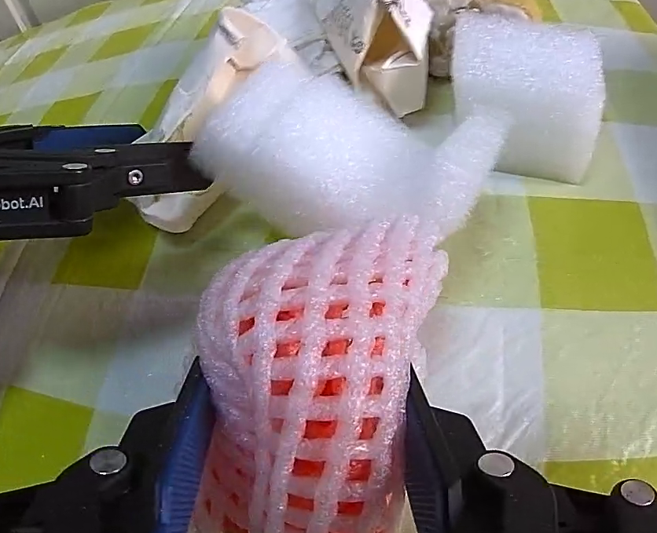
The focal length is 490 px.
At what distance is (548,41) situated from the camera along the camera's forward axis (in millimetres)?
185

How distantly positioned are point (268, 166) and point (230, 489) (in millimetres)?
100

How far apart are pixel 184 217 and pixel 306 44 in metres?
0.103

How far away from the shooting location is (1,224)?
0.373ft

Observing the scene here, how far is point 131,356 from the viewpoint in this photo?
187 mm

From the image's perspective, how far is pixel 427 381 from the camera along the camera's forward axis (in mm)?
163

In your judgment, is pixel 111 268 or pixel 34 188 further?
pixel 111 268

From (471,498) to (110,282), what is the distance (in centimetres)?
19.1

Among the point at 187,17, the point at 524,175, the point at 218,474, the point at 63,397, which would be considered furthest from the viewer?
the point at 187,17

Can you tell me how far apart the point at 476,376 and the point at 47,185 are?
0.492ft

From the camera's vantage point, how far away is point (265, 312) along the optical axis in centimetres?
10.2

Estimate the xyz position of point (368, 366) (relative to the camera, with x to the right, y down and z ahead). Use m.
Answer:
(0.008, 0.021, 0.099)

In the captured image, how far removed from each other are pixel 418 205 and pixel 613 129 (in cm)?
15.4

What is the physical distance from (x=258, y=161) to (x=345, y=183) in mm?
30

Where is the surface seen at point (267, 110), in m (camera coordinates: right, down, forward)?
(-0.021, -0.054, 0.160)

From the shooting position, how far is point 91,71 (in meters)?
0.357

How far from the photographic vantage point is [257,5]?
0.734ft

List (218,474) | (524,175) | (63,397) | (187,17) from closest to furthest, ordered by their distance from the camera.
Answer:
(218,474)
(63,397)
(524,175)
(187,17)

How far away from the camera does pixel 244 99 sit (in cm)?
16.2

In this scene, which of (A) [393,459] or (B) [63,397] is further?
(B) [63,397]

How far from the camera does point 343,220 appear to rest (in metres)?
0.153

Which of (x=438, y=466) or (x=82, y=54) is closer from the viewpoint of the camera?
(x=438, y=466)

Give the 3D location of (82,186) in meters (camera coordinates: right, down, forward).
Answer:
(-0.069, -0.022, 0.122)
